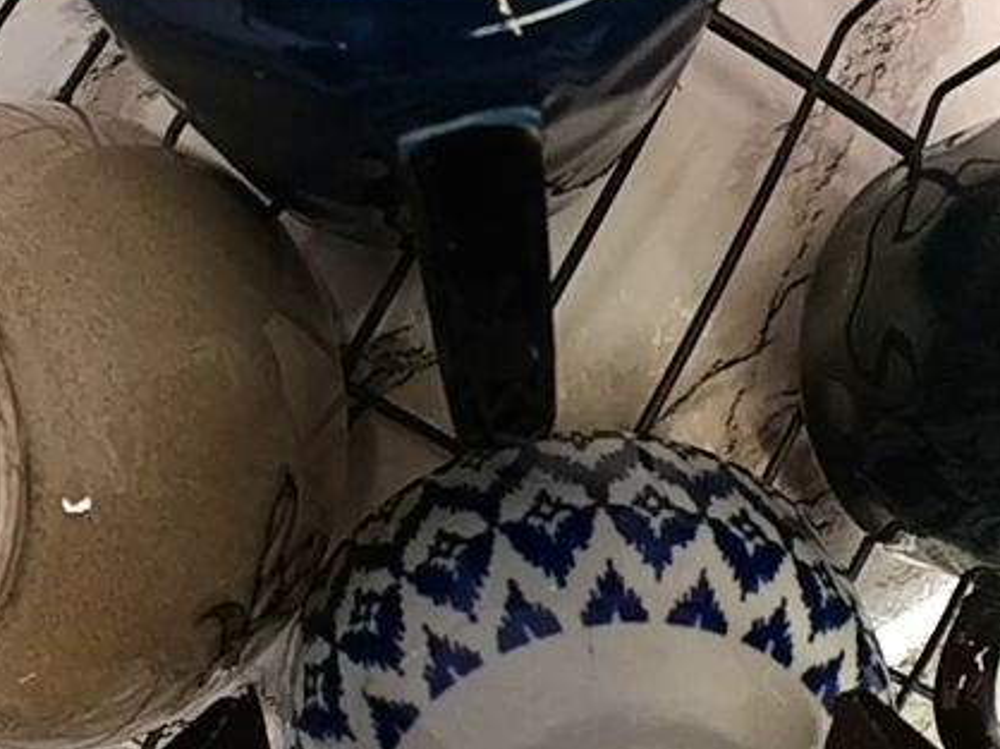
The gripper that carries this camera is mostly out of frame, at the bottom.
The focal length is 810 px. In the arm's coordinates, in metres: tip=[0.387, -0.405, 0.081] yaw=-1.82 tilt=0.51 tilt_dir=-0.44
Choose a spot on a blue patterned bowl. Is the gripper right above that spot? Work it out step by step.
Blue patterned bowl: pixel (577, 656)
Going straight down, the gripper lands at: (544, 745)
Error right in the picture ~ 0.003 m
Error up in the picture ~ 0.015 m
Picture right, in the arm's axes = (cos(yaw), sin(yaw)) = (cos(-1.82), sin(-1.82)) = (-0.247, -0.969)
Picture up, in the arm's axes = (-sin(yaw), cos(yaw)) = (0.969, -0.247)
Move = error right * picture right + error up * picture up = 0.003 * (-0.247, -0.969) + 0.015 * (0.969, -0.247) = (0.014, -0.007) m
New position = tip + move = (0.387, -0.405) + (0.014, -0.007) = (0.401, -0.412) m
Distance to move = sqrt(0.014**2 + (-0.007)**2) = 0.016 m
Lined up (within 0.02 m)? 0.016 < 0.02, so yes
